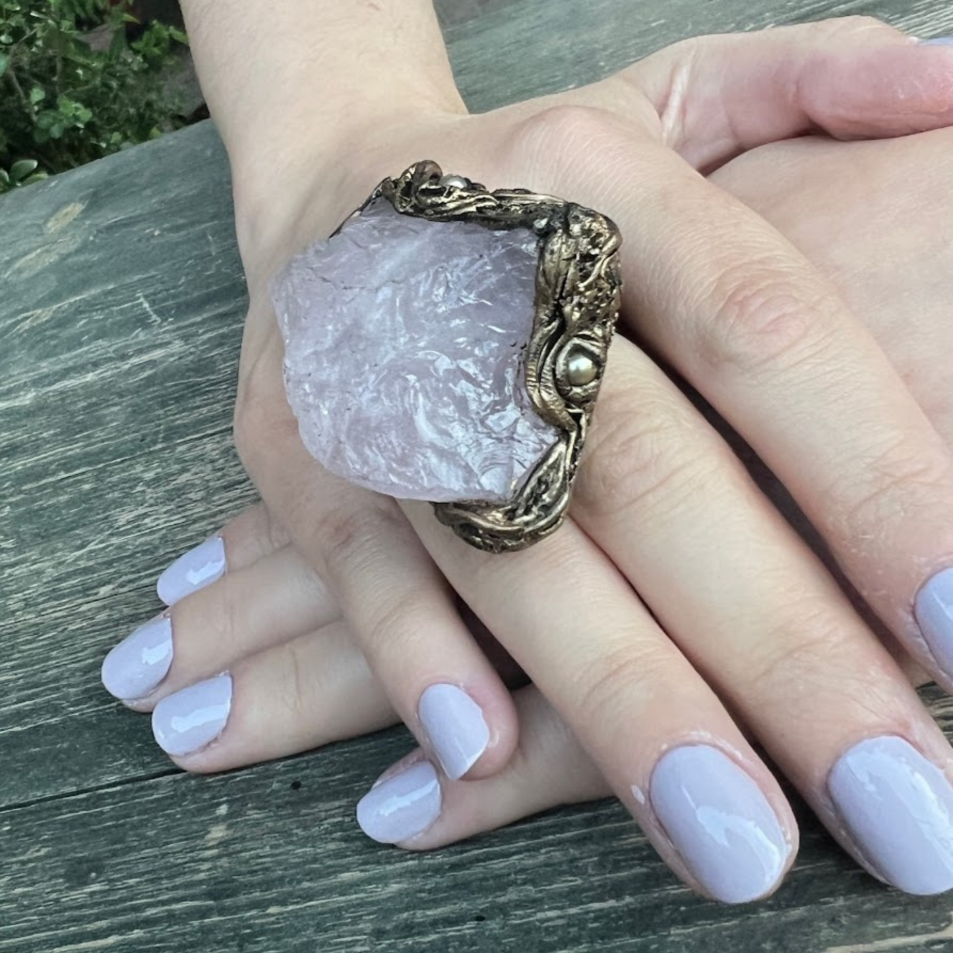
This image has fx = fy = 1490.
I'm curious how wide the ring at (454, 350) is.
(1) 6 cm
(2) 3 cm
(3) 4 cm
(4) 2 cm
(3)
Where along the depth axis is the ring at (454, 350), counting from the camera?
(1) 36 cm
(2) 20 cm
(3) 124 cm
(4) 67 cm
(2)
